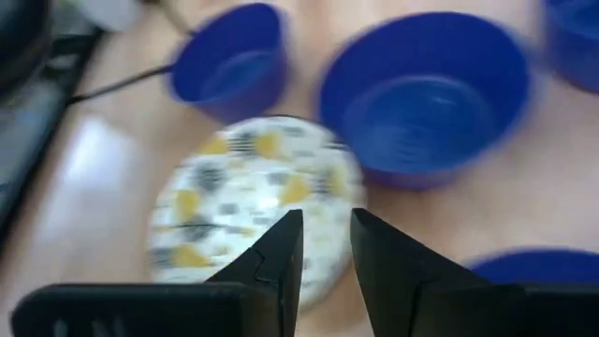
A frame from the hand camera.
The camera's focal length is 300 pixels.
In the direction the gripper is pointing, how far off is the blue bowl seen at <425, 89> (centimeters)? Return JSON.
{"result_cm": 13.9}
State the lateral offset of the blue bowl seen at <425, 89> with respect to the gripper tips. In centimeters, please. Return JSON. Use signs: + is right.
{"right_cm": 8.3}
